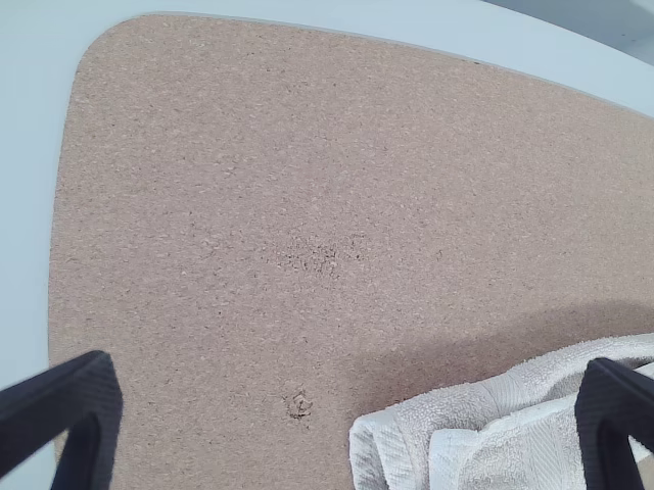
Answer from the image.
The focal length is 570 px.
Question: how far between the spot at pixel (568,36) and the towel @ (491,409)
Use a full sentence.
Answer: The spot at pixel (568,36) and the towel @ (491,409) sit about 25.8cm from each other.

Question: which of the towel @ (491,409) and the spot at pixel (612,440) does the camera see from farther away
Use a full sentence.
Answer: From the camera's viewpoint, the farther of the towel @ (491,409) and the spot at pixel (612,440) is the towel @ (491,409).

Question: Need to know the nearer one: the spot at pixel (478,241) or the spot at pixel (228,140). Use a full sentence.
Answer: In this photo, of the spot at pixel (478,241) and the spot at pixel (228,140), the one closer to the camera is the spot at pixel (228,140).

Question: How far is the spot at pixel (228,140) located from the spot at pixel (478,241)? Use a full sentence.
Answer: The Euclidean distance from the spot at pixel (228,140) to the spot at pixel (478,241) measures 13.9cm.

Question: Along the viewing direction, how far away is the spot at pixel (515,132)? Use a full sentence.
Answer: In camera coordinates, the spot at pixel (515,132) has a depth of 30.9cm.

Question: distance from camera to the spot at pixel (49,203)? Use a full sentence.
Answer: The range from the camera to the spot at pixel (49,203) is 22.2cm.

Question: Depth of the spot at pixel (22,74) from the viewer? Use a full sentence.
Answer: From the viewpoint of this photo, the spot at pixel (22,74) is 21.8cm away.

